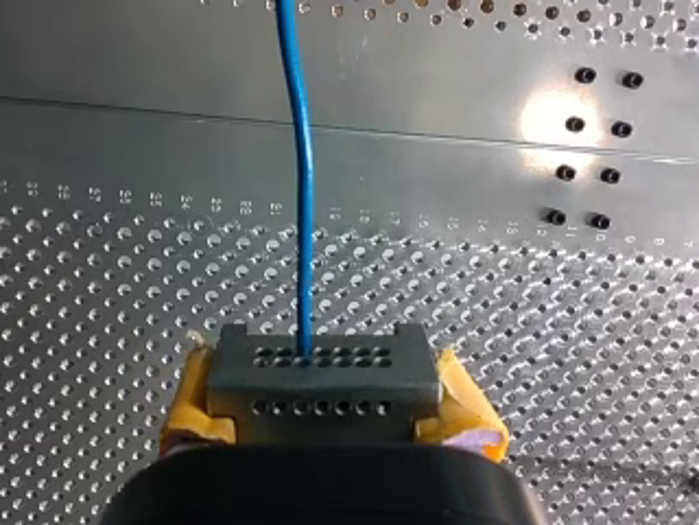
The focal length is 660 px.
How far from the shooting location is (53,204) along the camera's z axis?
0.43 metres

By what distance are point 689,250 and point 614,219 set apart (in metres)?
0.06

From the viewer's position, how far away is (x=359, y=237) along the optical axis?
44.7cm

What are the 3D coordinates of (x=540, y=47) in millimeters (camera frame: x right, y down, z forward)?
(118, -133, 421)

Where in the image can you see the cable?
[304, 219]

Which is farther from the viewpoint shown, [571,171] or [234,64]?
[571,171]

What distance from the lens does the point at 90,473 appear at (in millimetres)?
486

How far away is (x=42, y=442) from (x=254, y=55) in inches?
12.59

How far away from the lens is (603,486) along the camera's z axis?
0.51 meters

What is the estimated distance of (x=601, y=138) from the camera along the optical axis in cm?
43.9

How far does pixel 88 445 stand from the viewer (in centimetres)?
47.9

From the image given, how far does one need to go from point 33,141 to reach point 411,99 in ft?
0.80

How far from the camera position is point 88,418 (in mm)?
473

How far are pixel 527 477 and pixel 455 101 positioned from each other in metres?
0.29

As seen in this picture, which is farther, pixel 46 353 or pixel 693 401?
pixel 693 401

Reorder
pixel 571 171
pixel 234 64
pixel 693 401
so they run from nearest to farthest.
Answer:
pixel 234 64 < pixel 571 171 < pixel 693 401

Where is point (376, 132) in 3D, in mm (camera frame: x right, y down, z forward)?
(17, -84, 430)

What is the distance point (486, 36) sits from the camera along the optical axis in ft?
1.37
